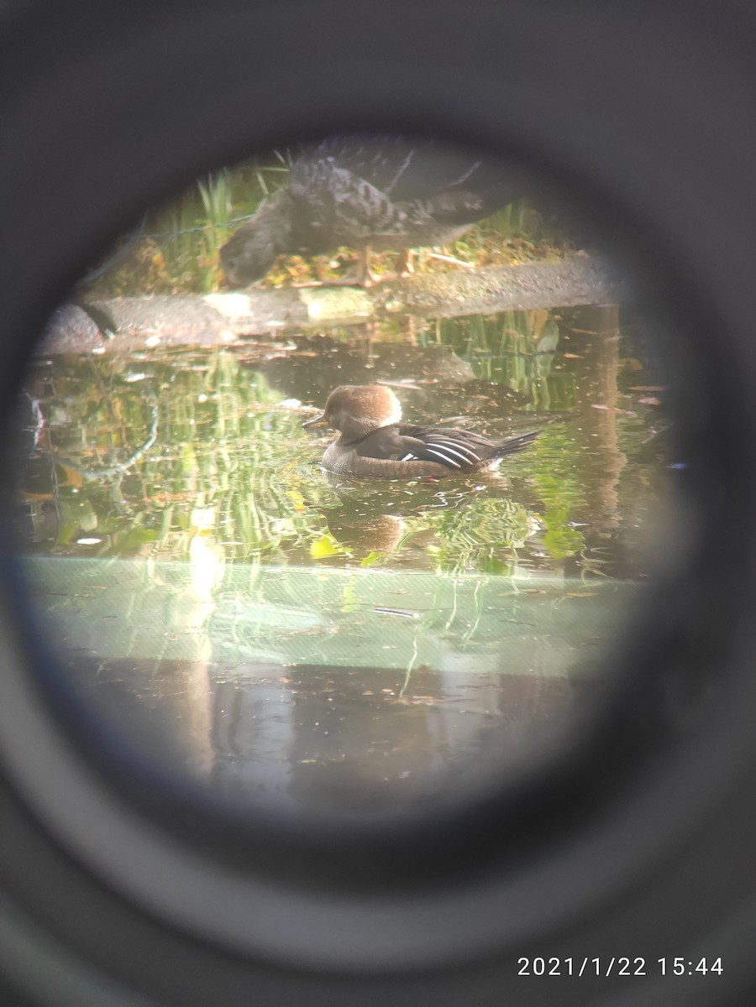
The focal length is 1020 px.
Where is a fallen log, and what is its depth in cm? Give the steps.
Pixel: (327, 305)
Endpoints: (44, 333), (616, 281)
Size in pixels = sqrt((616 - 44)^2 + (333 - 281)^2) = 574 px
Real size ≈ 104.6 cm
Depth = focal length * real size / size in pixels = 1020 * 104.6 / 574 = 185.9 cm
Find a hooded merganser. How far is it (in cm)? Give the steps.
Pixel: (399, 439)
Endpoints: (304, 423), (524, 447)
Size in pixels = sqrt((524 - 304)^2 + (447 - 423)^2) = 221 px
Real size ≈ 42.8 cm
Depth = focal length * real size / size in pixels = 1020 * 42.8 / 221 = 197.5 cm
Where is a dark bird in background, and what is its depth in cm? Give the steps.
Pixel: (369, 203)
Endpoints: (221, 248), (514, 170)
Size in pixels = sqrt((514 - 221)^2 + (248 - 170)^2) = 303 px
Real size ≈ 49.6 cm
Depth = focal length * real size / size in pixels = 1020 * 49.6 / 303 = 167.0 cm
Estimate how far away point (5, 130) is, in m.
1.199
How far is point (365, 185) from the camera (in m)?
1.661
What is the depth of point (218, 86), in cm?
118.8
